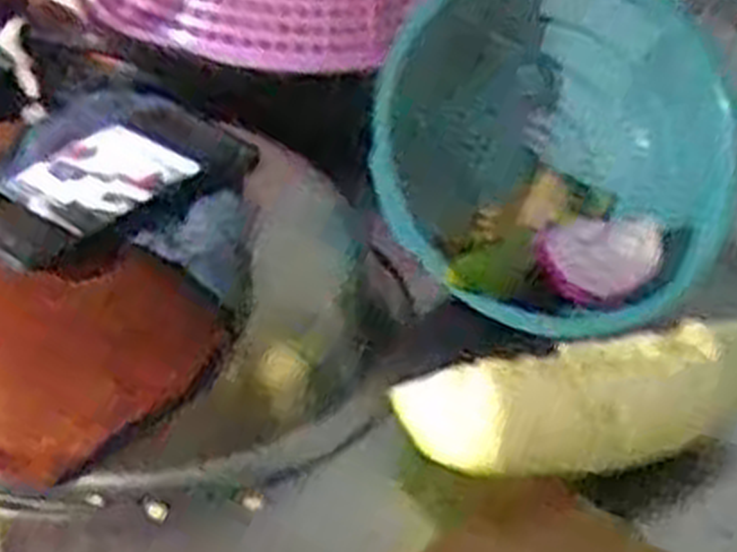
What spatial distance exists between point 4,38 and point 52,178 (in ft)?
1.138

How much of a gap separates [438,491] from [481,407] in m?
0.054

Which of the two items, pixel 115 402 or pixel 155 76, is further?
pixel 155 76

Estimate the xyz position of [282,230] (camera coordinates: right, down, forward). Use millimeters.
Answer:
(-58, -31, 832)

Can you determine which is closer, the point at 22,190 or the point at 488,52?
the point at 22,190

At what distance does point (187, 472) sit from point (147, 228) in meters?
0.139

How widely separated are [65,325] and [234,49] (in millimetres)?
322

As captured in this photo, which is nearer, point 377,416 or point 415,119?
point 377,416

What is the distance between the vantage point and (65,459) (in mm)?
706

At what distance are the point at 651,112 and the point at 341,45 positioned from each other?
0.241 metres

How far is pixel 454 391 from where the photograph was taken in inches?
27.42

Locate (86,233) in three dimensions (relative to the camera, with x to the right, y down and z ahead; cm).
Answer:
(-16.0, -2.4, 70.9)

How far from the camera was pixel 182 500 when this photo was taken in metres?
0.691

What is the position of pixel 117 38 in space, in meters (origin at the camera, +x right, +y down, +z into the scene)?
(-0.192, -0.182, 0.947)

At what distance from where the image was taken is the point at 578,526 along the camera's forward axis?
0.659 m

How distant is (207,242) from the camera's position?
0.715 meters

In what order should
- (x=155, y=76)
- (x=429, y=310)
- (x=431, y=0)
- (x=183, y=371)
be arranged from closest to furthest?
(x=183, y=371) < (x=429, y=310) < (x=155, y=76) < (x=431, y=0)

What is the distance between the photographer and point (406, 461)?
2.346ft

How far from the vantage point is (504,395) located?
695 mm

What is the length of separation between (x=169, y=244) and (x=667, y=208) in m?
0.440

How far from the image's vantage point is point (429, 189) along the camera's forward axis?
1.102 metres

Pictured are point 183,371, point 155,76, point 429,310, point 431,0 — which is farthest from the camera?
point 431,0

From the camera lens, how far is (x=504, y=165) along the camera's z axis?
1.041 metres
